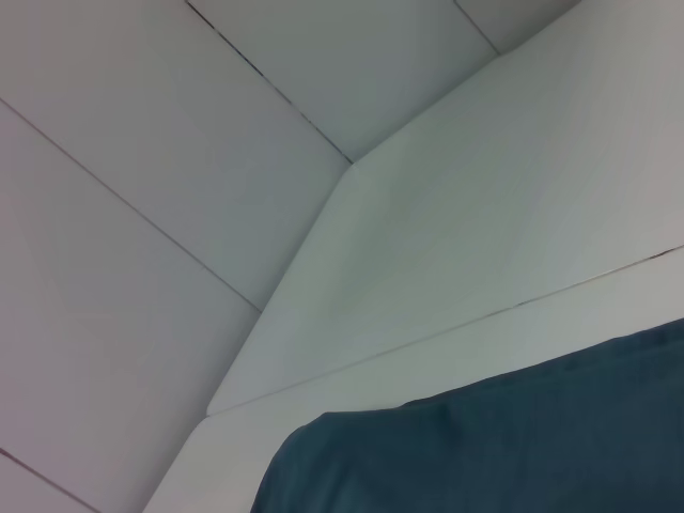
<question>If I'm looking through this camera, how far away is the shirt at 513,448?
A) 405mm
B) 722mm</question>
<answer>A)</answer>
<question>Depth comparison between the surface at 563,127 and the surface at 605,238: which is farther?
A) the surface at 605,238
B) the surface at 563,127</question>
<answer>B)</answer>
<question>The surface at 573,353 is it farther from camera than the surface at 261,87?
A) Yes
B) No</question>
<answer>B)</answer>
<question>i need the depth for the surface at 371,148
A) 2659mm
B) 1262mm
C) 5603mm
D) 11806mm</question>
<answer>B)</answer>
